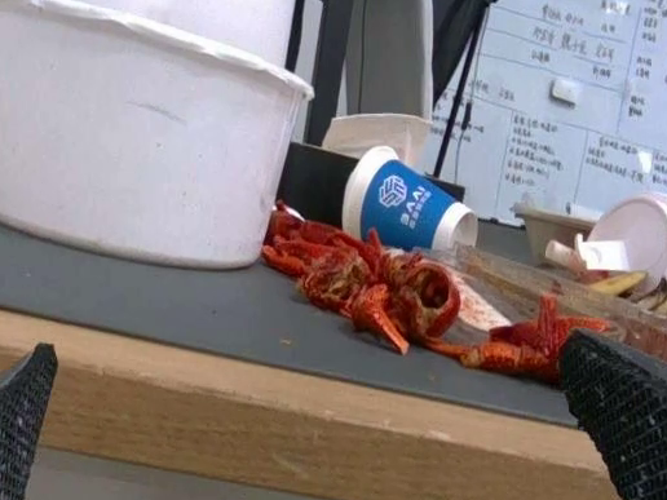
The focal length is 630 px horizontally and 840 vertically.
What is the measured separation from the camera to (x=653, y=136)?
9.300 feet

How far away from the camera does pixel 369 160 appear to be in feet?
2.102

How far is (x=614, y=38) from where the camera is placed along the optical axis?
275.4 centimetres

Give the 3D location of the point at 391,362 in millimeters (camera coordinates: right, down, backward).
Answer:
(22, 35, -257)

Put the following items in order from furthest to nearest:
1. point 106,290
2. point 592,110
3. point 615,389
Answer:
point 592,110
point 106,290
point 615,389

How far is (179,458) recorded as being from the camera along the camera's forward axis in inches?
7.08

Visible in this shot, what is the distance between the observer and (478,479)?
20.1cm

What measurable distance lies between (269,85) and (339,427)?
0.179 m

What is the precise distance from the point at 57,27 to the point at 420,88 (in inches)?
47.74

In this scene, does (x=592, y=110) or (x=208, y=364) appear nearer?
(x=208, y=364)

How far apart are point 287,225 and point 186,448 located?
0.280m

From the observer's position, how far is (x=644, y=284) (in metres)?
0.456

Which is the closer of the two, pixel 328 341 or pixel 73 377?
pixel 73 377

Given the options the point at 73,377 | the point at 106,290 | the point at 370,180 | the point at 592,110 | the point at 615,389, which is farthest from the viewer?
the point at 592,110

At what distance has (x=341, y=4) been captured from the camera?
0.967 meters

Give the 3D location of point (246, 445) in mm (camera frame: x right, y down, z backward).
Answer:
(-26, 44, -184)

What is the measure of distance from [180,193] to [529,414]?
7.07 inches

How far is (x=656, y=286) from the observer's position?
0.453 m

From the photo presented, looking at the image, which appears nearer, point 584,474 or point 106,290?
point 584,474

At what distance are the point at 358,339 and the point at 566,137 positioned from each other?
270.0cm

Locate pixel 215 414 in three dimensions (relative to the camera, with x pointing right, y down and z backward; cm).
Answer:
(-3.5, 3.7, -18.1)

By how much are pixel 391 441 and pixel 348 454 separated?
0.53 inches

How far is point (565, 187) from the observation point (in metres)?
2.823
